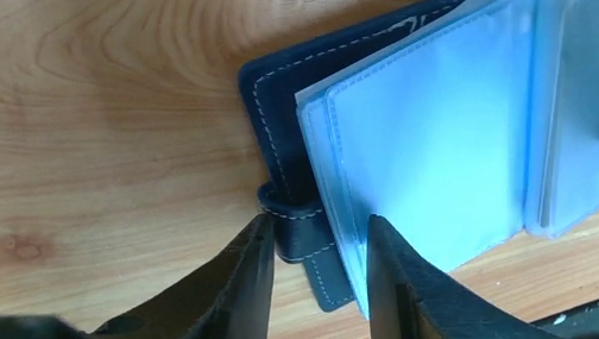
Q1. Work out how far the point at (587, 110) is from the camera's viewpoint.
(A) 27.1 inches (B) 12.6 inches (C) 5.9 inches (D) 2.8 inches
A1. C

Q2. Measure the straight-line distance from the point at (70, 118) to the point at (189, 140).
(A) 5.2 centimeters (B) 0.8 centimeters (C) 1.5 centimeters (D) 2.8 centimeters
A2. D

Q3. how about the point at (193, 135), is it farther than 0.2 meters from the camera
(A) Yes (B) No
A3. B

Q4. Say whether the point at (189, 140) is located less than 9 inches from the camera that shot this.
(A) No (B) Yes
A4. B

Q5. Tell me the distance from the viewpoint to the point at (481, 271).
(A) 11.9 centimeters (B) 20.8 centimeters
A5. B

